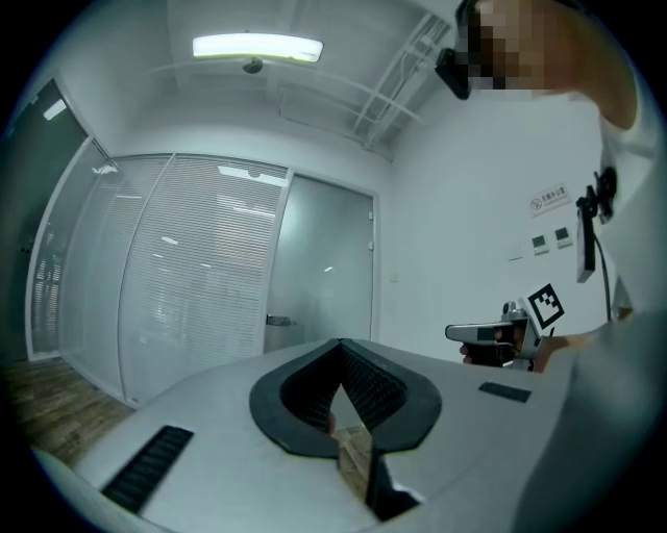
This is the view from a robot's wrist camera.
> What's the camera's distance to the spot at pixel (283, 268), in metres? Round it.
1.13 m.
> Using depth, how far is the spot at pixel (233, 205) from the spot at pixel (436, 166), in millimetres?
1720 mm.
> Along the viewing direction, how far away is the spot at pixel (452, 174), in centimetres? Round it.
97 cm.
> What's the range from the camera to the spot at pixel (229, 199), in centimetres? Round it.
103 cm.
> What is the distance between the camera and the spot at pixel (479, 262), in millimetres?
752 mm.
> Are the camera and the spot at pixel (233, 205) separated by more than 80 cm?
Yep.
